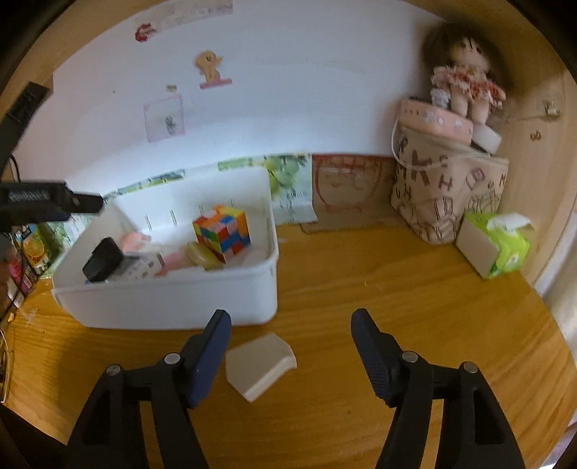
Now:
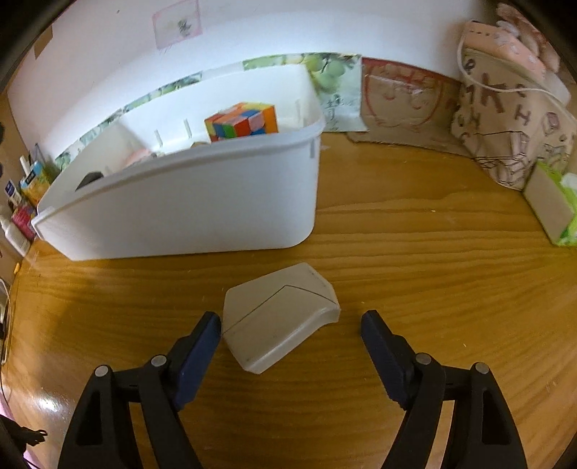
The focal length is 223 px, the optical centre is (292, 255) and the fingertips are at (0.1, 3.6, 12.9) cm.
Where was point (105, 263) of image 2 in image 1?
[110, 331]
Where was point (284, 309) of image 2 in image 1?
[262, 361]
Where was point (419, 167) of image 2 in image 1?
[359, 246]
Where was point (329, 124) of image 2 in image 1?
[287, 215]
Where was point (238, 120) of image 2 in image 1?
[219, 227]
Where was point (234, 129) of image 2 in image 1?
[217, 235]
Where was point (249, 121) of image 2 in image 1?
[227, 228]
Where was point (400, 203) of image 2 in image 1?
[342, 281]
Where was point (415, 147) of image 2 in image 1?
[356, 229]
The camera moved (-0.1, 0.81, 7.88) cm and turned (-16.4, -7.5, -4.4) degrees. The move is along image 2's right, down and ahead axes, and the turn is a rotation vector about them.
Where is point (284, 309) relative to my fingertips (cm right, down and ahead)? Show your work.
In image 1: (262, 361)
Lens distortion: too large to triangulate
Estimated depth ~ 10.5 cm
Right of the camera = (x - centre x) * depth / focal length = (284 - 292) * 10.5 / 223 = -0.4 cm
Down from the camera = (y - centre y) * depth / focal length = (309 - 255) * 10.5 / 223 = 2.5 cm
From the fingertips = (right, down, depth) - fingertips = (-0.4, 2.5, 10.5) - (0.1, 3.6, 12.9) = (-0.5, -1.1, -2.4) cm
Between the fingers? maybe
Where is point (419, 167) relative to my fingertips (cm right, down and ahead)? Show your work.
In image 1: (359, 246)
Lens distortion: too large to triangulate
Estimated depth ~ 19.6 cm
Right of the camera ~ 13.7 cm
Down from the camera ~ -9.3 cm
From the fingertips = (right, down, depth) - fingertips = (13.7, -9.3, 19.6) - (0.1, 3.6, 12.9) = (13.6, -12.9, 6.7) cm
Between the fingers? no
